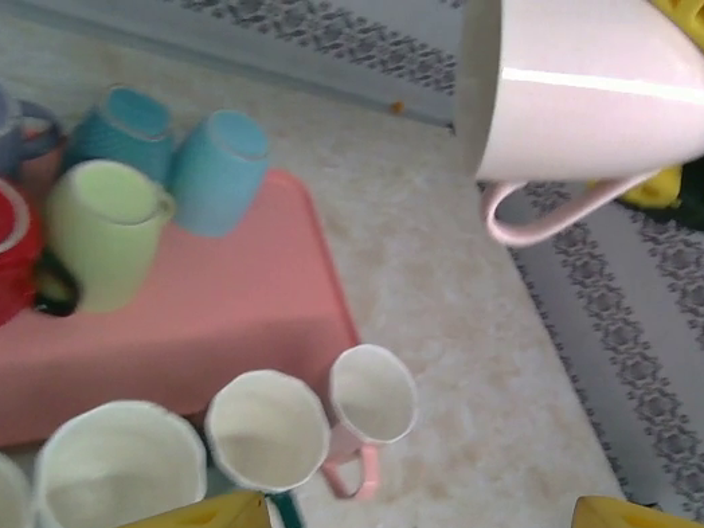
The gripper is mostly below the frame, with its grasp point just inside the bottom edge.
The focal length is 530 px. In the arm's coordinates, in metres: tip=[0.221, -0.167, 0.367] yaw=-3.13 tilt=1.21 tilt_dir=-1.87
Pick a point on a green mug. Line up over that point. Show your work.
Green mug: at (108, 214)
Where the gripper would land: below the image
Gap right in the image ≈ -0.075 m
Gap up in the image ≈ 0.241 m
Image right, in the arm's axes = (cos(yaw), sin(yaw)) = (cos(-3.13), sin(-3.13)) = (-1.000, -0.012)
Image up, in the arm's axes = (-sin(yaw), cos(yaw)) = (0.012, -1.000)
Move = gap right * image right + gap up * image up = -0.075 * (-1.000, -0.012) + 0.241 * (0.012, -1.000) = (0.078, -0.240) m
New position = tip + move = (0.221, -0.167) + (0.078, -0.240) = (0.299, -0.407) m
Length of the move = sqrt(0.078^2 + (-0.240)^2) = 0.252 m
Lined up to begin with (within 0.02 m)? 0.252 >= 0.02, so no
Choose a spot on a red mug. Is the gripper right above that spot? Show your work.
Red mug: at (24, 261)
Where the gripper would land: below the image
Gap right in the image ≈ -0.106 m
Gap up in the image ≈ 0.203 m
Image right, in the arm's axes = (cos(yaw), sin(yaw)) = (cos(-3.13), sin(-3.13)) = (-1.000, -0.012)
Image up, in the arm's axes = (-sin(yaw), cos(yaw)) = (0.012, -1.000)
Move = gap right * image right + gap up * image up = -0.106 * (-1.000, -0.012) + 0.203 * (0.012, -1.000) = (0.108, -0.202) m
New position = tip + move = (0.221, -0.167) + (0.108, -0.202) = (0.329, -0.369) m
Length of the move = sqrt(0.108^2 + (-0.202)^2) = 0.229 m
Lined up (within 0.02 m)? 0.229 >= 0.02, so no
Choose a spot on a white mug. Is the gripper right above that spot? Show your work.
White mug: at (122, 464)
Where the gripper would land: below the image
Gap right in the image ≈ -0.003 m
Gap up in the image ≈ 0.111 m
Image right, in the arm's axes = (cos(yaw), sin(yaw)) = (cos(-3.13), sin(-3.13)) = (-1.000, -0.012)
Image up, in the arm's axes = (-sin(yaw), cos(yaw)) = (0.012, -1.000)
Move = gap right * image right + gap up * image up = -0.003 * (-1.000, -0.012) + 0.111 * (0.012, -1.000) = (0.004, -0.111) m
New position = tip + move = (0.221, -0.167) + (0.004, -0.111) = (0.225, -0.278) m
Length of the move = sqrt(0.004^2 + (-0.111)^2) = 0.111 m
Lined up (within 0.02 m)? 0.111 >= 0.02, so no
